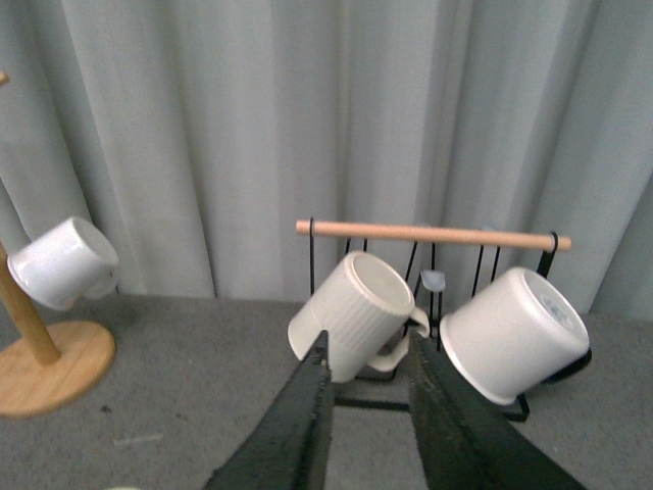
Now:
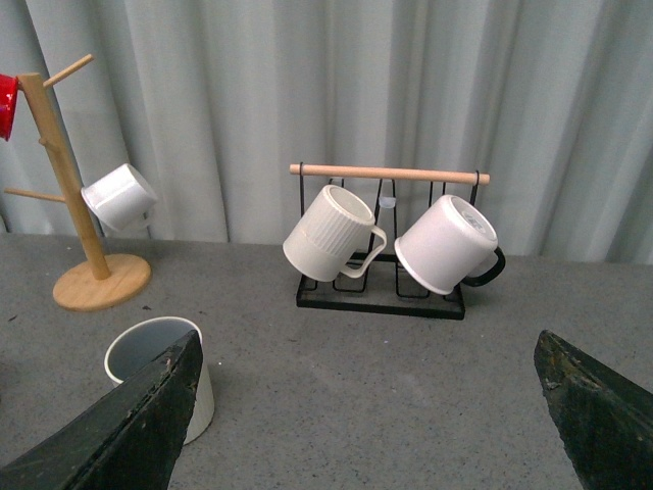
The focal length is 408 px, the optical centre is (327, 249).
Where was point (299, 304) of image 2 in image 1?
hidden
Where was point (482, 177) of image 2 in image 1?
[561, 241]
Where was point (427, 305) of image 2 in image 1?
hidden
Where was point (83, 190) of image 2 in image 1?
[10, 260]
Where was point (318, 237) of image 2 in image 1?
[339, 330]
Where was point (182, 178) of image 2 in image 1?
[153, 224]
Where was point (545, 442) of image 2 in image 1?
out of view
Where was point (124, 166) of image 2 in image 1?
[69, 222]
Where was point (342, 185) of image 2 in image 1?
[365, 246]
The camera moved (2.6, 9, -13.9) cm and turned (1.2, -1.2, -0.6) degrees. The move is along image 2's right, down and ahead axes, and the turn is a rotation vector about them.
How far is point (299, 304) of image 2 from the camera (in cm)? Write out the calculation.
In image 1: hidden, so can't triangulate
Depth by eye: about 55.6 cm
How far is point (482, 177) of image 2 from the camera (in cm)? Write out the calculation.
In image 1: (561, 241)
Lens distortion: small
Corrected for the turn = (561, 241) rotated by (-1.2, 1.2, 0.6) degrees = (572, 252)
Disparity in x = 572 - 482 = 90 px
Pixels from centre = 572 - 327 = 245 px
Depth = (focal length * move right - pixels from centre * move ahead) / disparity = (408 * 2.6 - 245 * (-13.9)) / 90 = (1060.8 - (-3405.5)) / 90 = 4466.3 / 90 = 49.6 cm
